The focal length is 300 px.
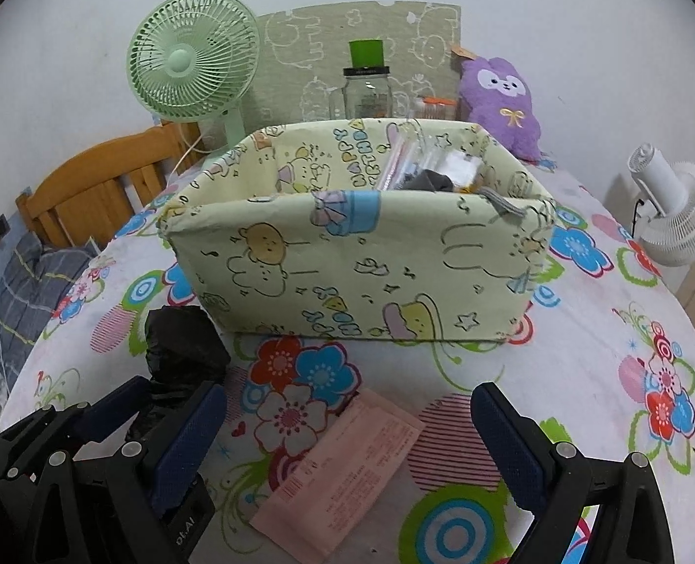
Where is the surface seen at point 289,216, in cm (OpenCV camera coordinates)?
(-2.4, -2.7, 12.2)

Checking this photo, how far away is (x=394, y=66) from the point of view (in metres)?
0.469

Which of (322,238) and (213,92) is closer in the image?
(322,238)

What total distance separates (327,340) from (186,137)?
23.57 inches

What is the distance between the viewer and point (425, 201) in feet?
0.372

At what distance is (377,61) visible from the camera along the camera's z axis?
14.52 inches

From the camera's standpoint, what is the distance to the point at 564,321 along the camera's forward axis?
17.7cm

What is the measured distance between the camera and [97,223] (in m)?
0.698

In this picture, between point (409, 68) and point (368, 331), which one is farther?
point (409, 68)

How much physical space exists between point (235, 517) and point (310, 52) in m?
0.661

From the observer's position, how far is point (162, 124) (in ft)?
1.678

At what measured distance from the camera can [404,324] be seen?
0.164 metres

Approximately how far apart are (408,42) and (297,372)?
0.588 m

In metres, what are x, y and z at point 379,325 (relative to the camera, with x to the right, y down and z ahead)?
(0.018, 0.024, 0.167)

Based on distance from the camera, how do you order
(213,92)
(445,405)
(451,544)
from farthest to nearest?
(213,92) → (445,405) → (451,544)

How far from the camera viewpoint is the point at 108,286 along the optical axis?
0.261 metres

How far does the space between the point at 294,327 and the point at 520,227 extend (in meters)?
0.132

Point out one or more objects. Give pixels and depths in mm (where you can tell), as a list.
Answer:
- green lid (367,53): 359 mm
- purple plush toy (498,100): 387 mm
- green desk fan (187,61): 283 mm
- white fan (675,213)
- flat pink packet (341,474): 118 mm
- box (350,267): 142 mm
